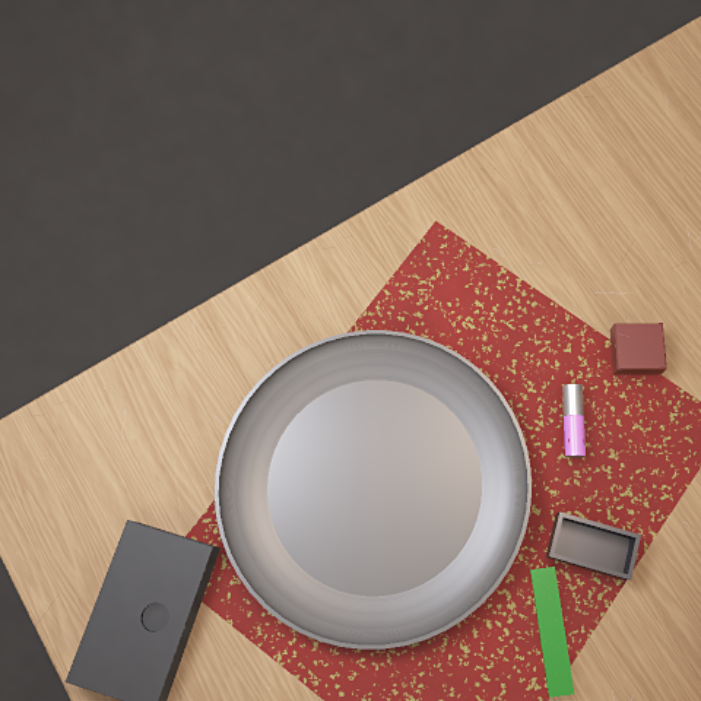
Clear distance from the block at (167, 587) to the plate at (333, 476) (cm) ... 0.8
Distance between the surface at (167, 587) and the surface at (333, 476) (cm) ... 16.7
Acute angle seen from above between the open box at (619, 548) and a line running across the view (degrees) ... 17
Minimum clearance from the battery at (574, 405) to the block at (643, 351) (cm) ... 3.3
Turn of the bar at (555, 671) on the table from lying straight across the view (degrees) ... 84
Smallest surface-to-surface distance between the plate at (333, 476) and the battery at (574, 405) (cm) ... 3.7
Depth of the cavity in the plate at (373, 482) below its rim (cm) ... 2.1
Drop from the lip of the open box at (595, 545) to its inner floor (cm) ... 2.1
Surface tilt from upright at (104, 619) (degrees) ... 90
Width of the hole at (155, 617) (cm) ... 2.4
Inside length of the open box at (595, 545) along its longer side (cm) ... 6.4
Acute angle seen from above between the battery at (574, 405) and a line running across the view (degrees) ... 88
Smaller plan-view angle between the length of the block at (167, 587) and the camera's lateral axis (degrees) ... 72
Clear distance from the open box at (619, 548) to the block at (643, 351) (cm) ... 13.8
